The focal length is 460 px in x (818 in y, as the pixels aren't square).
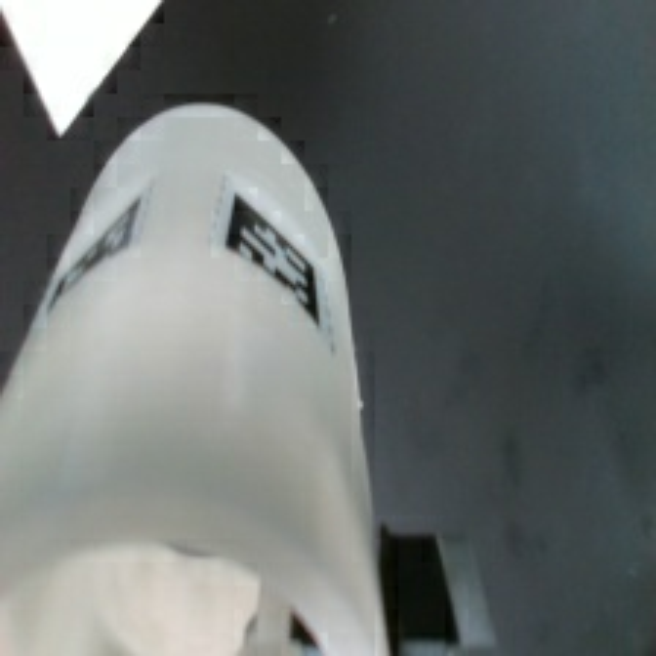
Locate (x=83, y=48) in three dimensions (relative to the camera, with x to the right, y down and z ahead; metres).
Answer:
(-0.102, -0.064, 0.191)

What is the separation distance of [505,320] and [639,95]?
0.080m

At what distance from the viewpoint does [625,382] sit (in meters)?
0.225

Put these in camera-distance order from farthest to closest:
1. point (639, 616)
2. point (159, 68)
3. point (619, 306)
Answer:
point (639, 616)
point (619, 306)
point (159, 68)

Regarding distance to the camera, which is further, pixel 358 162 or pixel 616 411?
pixel 616 411

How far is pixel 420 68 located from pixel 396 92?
0.037ft

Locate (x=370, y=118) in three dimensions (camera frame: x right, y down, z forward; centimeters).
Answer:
(1.6, -5.0, 20.1)

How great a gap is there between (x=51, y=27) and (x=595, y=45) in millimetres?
229

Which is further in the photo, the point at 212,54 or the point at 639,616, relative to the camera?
the point at 639,616

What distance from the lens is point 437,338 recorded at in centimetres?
21.7

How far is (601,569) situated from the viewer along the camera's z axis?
24.0 centimetres

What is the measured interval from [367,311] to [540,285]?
0.081 meters

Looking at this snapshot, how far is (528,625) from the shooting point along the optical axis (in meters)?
0.243

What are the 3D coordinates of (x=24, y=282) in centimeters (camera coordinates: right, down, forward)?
(-13.5, -1.0, 20.4)

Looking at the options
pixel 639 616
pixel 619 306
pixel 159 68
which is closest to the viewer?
pixel 159 68

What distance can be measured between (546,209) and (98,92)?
0.647 ft

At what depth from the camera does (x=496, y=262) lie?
0.213 meters

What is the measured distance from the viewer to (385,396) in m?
0.220

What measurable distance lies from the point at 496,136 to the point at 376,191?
55mm

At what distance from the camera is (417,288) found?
0.213 metres

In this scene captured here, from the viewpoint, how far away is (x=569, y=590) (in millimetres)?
241

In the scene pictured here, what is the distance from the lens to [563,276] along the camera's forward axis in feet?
0.708

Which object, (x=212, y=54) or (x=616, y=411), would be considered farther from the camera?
(x=616, y=411)
